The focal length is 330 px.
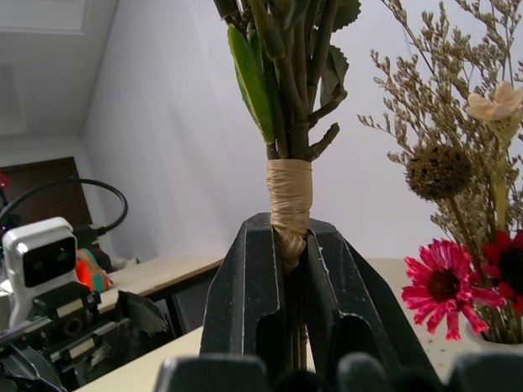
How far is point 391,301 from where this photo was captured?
0.209 ft

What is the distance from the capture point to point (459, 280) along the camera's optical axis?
21.4 centimetres

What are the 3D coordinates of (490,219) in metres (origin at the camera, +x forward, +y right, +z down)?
(0.202, 0.140, 0.015)

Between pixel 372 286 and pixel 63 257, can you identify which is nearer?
pixel 372 286

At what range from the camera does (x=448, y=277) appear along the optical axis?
0.723 ft

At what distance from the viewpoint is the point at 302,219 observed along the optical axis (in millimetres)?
82

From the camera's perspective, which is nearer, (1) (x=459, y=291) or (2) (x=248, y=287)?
(2) (x=248, y=287)

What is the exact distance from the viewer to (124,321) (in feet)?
0.812

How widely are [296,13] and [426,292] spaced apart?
0.214 m

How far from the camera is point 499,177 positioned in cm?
19.6

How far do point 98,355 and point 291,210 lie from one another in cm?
22.7

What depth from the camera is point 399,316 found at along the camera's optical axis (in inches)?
2.44

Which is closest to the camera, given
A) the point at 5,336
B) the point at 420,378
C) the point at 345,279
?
the point at 420,378

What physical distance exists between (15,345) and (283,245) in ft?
0.680

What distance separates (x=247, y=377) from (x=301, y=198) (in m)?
0.045

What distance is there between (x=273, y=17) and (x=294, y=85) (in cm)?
1.6

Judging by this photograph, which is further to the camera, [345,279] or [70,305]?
[70,305]

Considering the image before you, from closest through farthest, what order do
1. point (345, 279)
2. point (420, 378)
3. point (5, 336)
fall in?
point (420, 378) < point (345, 279) < point (5, 336)

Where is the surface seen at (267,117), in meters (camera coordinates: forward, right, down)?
(0.079, 0.001, -0.019)

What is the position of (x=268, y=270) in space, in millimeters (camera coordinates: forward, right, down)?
(66, 1, 15)

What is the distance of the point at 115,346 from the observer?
25.1cm

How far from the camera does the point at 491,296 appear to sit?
19.9 centimetres
